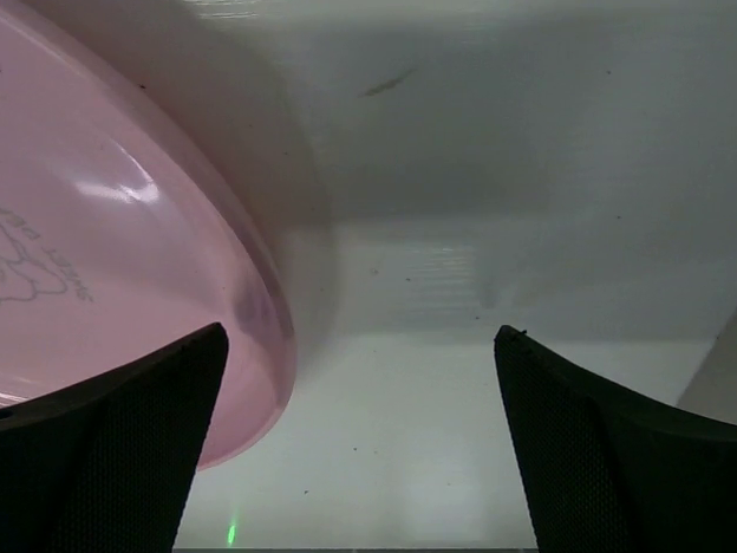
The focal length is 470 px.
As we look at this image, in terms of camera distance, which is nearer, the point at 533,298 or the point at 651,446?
the point at 651,446

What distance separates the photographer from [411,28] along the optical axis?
0.10 m

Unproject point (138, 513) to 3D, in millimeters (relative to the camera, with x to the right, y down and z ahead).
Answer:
(-47, 48, 95)

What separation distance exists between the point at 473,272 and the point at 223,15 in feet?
0.32

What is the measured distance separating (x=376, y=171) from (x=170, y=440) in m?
0.08

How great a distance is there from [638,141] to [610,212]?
22 millimetres

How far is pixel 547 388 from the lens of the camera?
0.10 metres

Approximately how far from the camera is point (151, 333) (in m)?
0.17

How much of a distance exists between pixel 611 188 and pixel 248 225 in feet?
0.33

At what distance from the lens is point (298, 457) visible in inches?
9.24

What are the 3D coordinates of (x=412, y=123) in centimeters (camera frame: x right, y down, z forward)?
(1.1, -3.8, 11.4)

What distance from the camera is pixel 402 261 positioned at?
14.4cm

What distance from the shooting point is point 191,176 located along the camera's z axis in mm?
120

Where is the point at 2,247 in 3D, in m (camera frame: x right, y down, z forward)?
(-0.113, -0.009, 0.144)

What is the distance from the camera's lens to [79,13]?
100 millimetres

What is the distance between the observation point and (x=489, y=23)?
9.8 cm

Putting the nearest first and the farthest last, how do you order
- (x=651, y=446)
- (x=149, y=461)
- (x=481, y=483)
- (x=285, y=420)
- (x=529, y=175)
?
(x=651, y=446) < (x=149, y=461) < (x=529, y=175) < (x=285, y=420) < (x=481, y=483)

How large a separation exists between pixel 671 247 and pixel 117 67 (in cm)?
15.7

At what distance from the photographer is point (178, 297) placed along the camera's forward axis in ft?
0.50

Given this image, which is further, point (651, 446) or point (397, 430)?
point (397, 430)

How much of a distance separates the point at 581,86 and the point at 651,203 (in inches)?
1.69

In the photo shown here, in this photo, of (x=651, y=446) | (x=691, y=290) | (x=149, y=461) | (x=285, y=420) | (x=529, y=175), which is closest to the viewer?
(x=651, y=446)

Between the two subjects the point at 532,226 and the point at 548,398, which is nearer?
the point at 548,398
